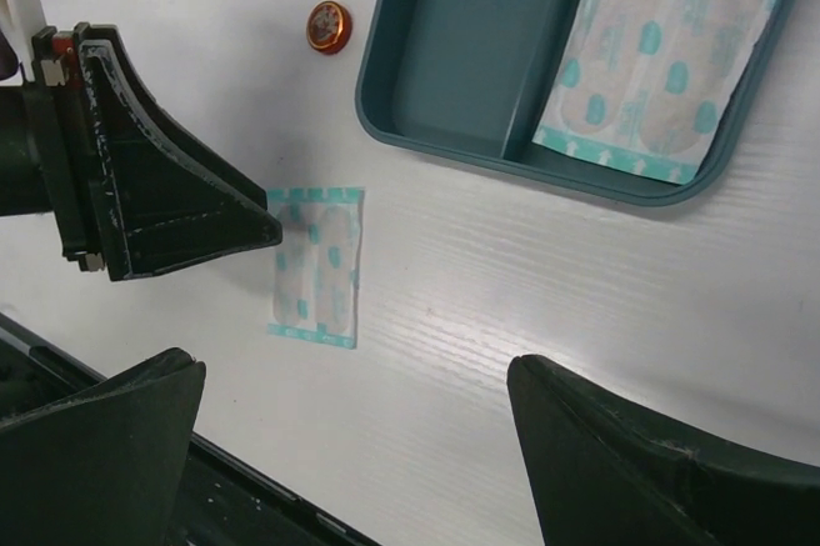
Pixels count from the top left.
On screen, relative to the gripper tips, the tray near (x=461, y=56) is higher.
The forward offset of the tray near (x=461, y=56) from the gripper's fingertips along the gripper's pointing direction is 167 mm.
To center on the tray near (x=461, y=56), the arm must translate right.
